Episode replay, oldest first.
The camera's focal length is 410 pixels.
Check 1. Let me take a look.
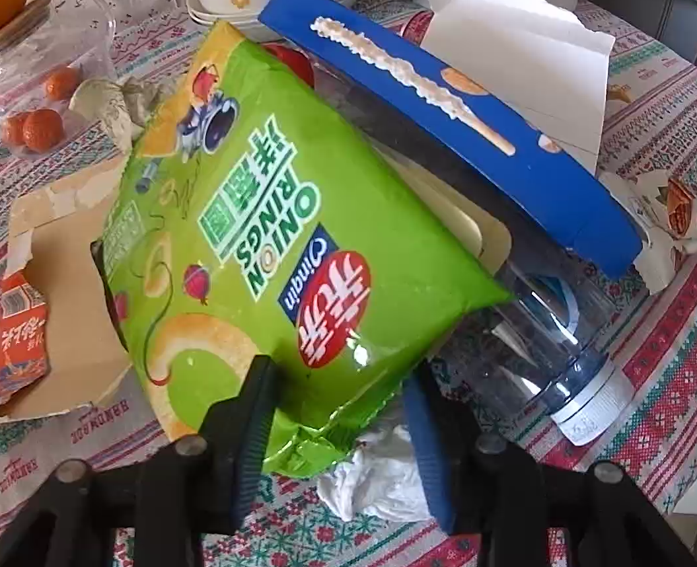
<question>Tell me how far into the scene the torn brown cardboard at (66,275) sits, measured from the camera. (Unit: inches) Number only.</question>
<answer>8.1</answer>
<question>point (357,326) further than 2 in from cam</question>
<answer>Yes</answer>
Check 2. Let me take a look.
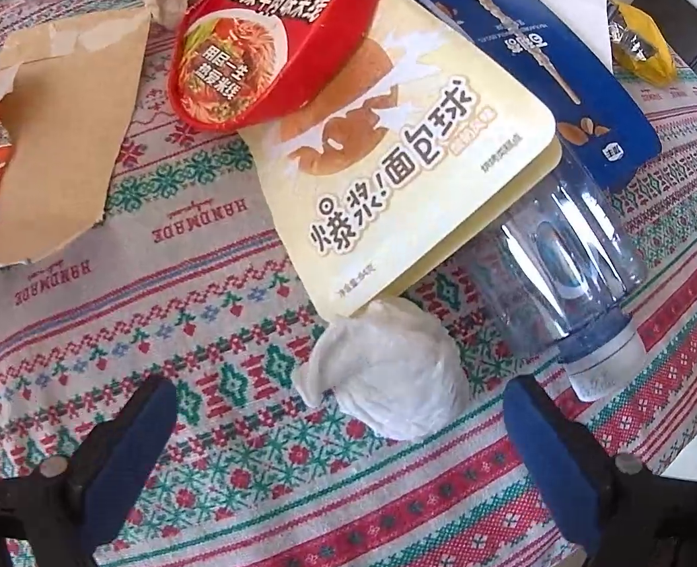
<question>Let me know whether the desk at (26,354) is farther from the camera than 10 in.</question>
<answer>No</answer>
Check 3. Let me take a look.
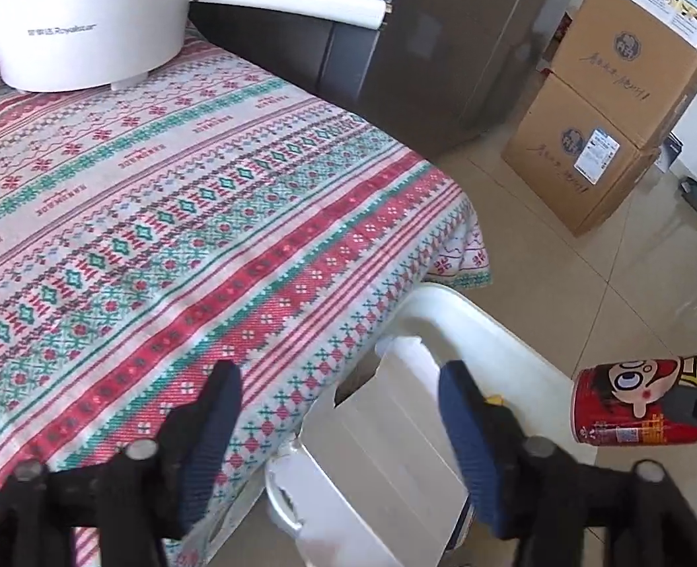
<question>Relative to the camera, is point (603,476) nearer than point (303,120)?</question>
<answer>Yes</answer>
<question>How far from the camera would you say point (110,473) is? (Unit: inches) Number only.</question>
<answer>2.5</answer>
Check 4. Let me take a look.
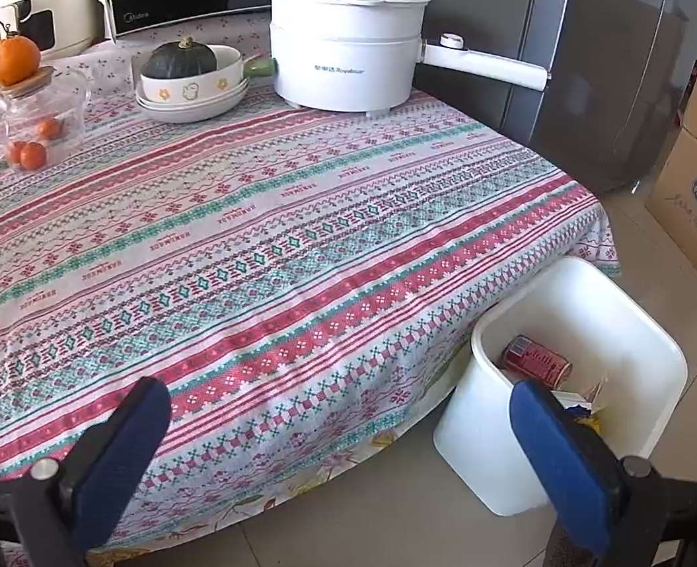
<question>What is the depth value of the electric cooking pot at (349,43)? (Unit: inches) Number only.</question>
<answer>17.5</answer>
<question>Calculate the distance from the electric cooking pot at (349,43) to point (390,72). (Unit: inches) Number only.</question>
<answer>3.0</answer>
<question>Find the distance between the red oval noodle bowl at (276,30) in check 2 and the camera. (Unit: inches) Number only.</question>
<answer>5.3</answer>
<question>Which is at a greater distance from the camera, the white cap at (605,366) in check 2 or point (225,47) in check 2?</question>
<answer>point (225,47) in check 2</answer>
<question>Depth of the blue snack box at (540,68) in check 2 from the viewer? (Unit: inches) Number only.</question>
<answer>6.7</answer>
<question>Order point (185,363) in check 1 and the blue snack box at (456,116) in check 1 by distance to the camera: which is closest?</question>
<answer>blue snack box at (456,116) in check 1</answer>
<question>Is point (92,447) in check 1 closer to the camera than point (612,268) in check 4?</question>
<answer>Yes</answer>
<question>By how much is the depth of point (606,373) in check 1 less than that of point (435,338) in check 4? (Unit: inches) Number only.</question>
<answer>7.5</answer>
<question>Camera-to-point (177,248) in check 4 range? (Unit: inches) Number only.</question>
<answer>13.6</answer>
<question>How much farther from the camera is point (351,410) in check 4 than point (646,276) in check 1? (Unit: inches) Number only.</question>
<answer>5.4</answer>
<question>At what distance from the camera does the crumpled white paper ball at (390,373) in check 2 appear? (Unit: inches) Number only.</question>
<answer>4.4</answer>
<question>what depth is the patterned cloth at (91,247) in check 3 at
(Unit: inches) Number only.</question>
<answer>8.1</answer>
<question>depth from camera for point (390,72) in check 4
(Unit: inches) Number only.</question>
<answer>19.4</answer>
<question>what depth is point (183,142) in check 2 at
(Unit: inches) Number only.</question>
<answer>6.6</answer>
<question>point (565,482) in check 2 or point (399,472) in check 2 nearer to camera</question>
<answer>point (565,482) in check 2</answer>
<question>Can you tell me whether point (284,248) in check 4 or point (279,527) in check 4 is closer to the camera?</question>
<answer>point (284,248) in check 4</answer>
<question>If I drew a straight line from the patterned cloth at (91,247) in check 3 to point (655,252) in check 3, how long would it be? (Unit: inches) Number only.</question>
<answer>58.9</answer>
